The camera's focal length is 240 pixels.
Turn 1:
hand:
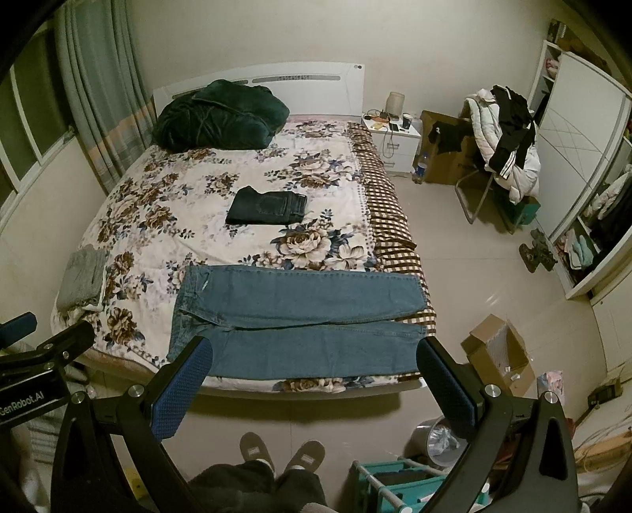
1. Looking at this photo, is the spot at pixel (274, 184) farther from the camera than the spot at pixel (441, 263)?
No.
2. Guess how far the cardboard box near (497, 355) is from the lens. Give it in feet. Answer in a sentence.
It's 3.7ft away.
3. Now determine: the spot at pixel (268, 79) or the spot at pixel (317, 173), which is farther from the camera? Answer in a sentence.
It would be the spot at pixel (268, 79).
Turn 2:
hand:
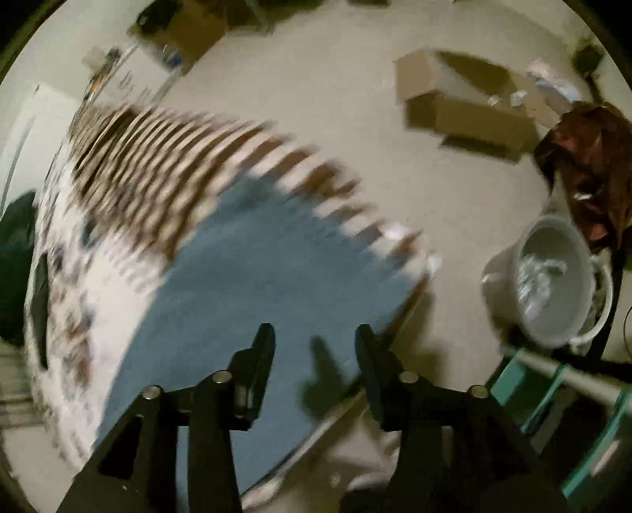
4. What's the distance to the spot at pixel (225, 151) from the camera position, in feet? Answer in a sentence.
I'd estimate 0.8ft.
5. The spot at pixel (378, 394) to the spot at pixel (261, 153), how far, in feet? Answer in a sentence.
I get 0.9ft.
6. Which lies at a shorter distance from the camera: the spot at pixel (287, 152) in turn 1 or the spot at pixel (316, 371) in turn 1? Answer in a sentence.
That would be the spot at pixel (316, 371) in turn 1.
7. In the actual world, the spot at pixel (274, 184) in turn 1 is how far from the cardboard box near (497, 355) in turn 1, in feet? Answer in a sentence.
My estimate is 5.3ft.
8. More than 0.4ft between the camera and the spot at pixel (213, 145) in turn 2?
Yes.
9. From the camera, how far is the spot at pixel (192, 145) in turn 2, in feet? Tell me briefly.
0.9ft.
